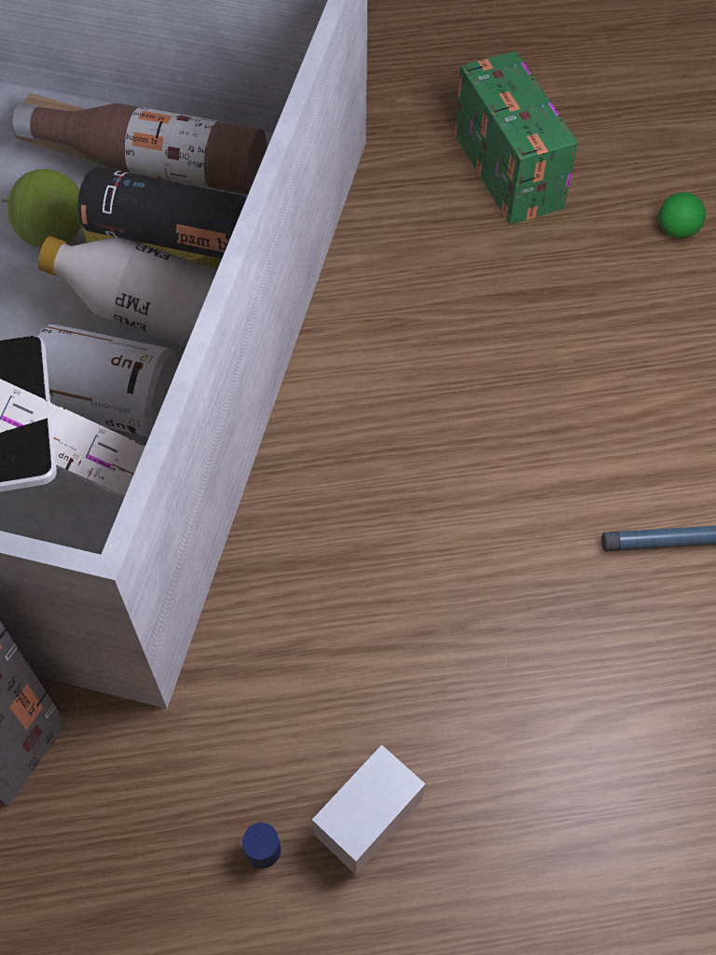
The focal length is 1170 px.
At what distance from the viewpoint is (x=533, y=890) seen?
80.0 cm

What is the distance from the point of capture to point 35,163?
1.139m

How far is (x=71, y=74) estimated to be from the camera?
1162 millimetres

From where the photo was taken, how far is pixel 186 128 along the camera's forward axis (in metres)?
1.047

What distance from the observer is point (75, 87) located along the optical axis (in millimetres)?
1176

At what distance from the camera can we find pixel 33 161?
1.140 meters

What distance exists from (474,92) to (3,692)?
683mm

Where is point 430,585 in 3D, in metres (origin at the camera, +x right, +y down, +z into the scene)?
(0.056, 0.084, 0.916)

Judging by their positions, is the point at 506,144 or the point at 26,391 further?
the point at 506,144

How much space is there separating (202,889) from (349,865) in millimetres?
101

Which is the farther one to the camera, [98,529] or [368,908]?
[98,529]

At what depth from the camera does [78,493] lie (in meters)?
0.953

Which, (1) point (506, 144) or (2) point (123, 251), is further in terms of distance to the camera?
(1) point (506, 144)

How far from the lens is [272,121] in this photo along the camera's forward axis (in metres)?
1.148

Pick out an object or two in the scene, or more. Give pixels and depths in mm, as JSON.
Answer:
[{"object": "cylinder", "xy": [261, 845], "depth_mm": 788}, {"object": "box", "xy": [514, 137], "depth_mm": 1044}]

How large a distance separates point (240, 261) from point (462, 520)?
0.287m

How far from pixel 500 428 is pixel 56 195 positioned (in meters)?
0.439

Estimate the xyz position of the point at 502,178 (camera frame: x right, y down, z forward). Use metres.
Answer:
(0.133, -0.276, 1.085)
